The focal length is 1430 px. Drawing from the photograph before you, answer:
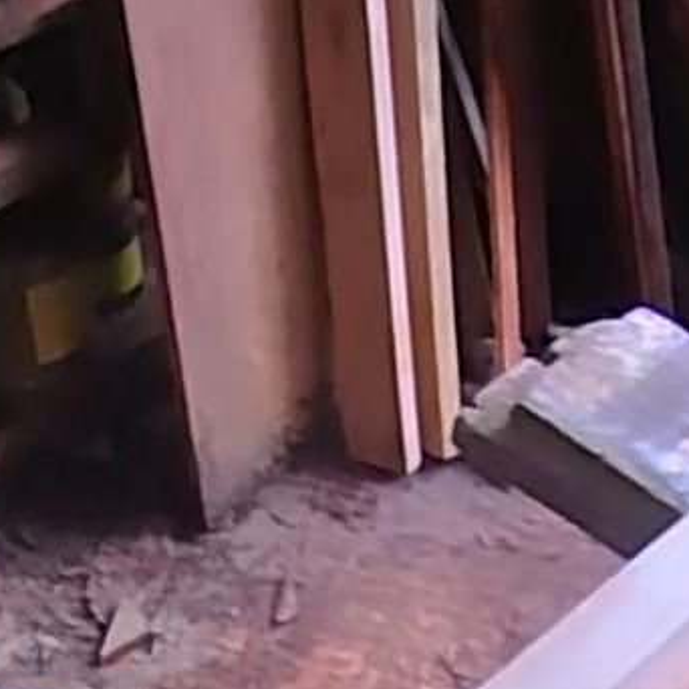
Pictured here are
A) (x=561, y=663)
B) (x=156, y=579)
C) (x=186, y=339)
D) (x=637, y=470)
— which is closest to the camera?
(x=561, y=663)

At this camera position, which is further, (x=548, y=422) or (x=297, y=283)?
(x=297, y=283)

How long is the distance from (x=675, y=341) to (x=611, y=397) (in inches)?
2.73

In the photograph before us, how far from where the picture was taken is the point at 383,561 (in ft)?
5.925

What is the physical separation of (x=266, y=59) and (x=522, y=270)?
716mm

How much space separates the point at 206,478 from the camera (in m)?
1.774

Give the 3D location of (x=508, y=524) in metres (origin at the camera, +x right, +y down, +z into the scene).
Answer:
(0.209, 0.232, 1.837)

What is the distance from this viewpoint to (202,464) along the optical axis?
177.3 centimetres

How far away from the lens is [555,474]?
0.759m

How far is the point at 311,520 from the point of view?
1856 mm

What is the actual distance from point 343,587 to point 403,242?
441mm

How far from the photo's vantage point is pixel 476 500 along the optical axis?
1865 millimetres

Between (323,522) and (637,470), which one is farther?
(323,522)

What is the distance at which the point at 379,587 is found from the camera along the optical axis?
1.768 m

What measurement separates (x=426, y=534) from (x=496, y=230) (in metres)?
0.550

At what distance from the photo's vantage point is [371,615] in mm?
1691

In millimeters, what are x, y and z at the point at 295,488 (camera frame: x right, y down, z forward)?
(-66, 191, 1881)

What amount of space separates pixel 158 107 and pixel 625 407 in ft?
2.565

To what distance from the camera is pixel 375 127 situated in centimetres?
158.7

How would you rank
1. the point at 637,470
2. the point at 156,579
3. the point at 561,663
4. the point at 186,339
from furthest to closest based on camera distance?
the point at 156,579, the point at 186,339, the point at 637,470, the point at 561,663

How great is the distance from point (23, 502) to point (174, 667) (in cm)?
30.8

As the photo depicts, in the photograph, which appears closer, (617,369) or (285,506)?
(617,369)

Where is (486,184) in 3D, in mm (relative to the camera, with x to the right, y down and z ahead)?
(204, -230, 2115)
